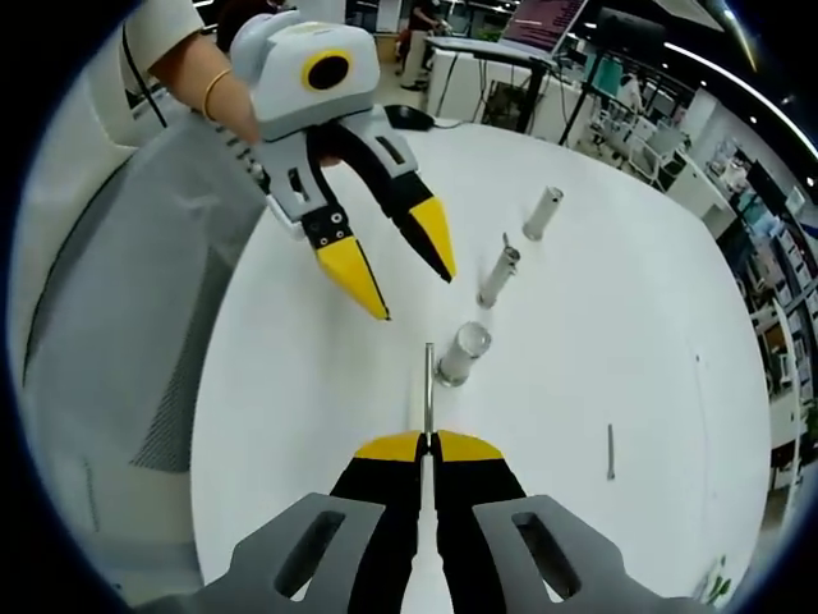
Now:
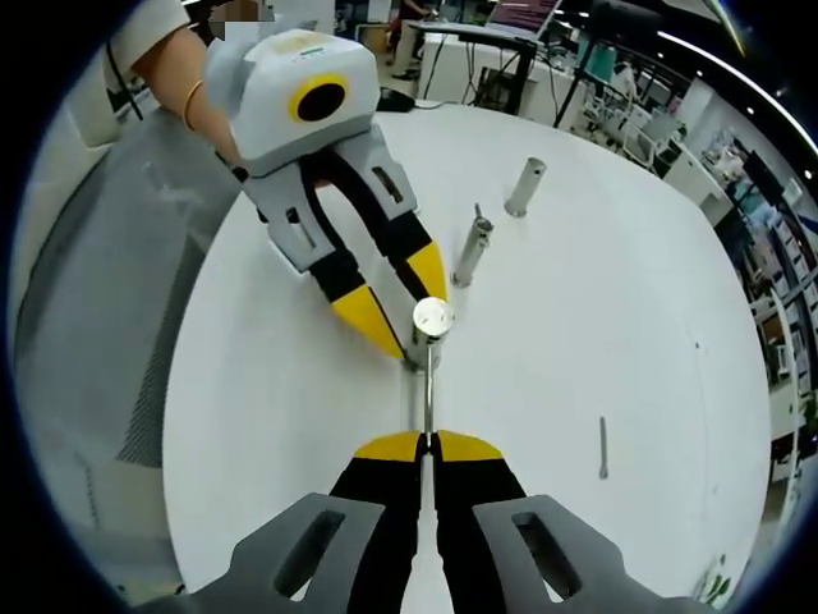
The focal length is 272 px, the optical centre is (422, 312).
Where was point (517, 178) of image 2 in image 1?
[535, 204]
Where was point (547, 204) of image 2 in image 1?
[561, 227]
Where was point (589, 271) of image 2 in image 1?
[599, 292]
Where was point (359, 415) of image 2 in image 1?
[396, 424]
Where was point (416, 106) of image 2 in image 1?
[435, 125]
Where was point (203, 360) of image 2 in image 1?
[238, 371]
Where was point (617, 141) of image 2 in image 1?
[623, 154]
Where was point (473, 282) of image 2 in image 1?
[497, 302]
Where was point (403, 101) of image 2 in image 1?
[422, 119]
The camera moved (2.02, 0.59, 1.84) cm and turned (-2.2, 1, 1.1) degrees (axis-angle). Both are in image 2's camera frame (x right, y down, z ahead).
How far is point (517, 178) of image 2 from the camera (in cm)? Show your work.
Same point in image 1: (535, 204)
Lens distortion: too large to triangulate
Depth ≈ 29.5 cm
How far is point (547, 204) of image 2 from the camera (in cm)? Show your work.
Same point in image 1: (561, 227)
Lens distortion: too large to triangulate
Depth ≈ 28.0 cm
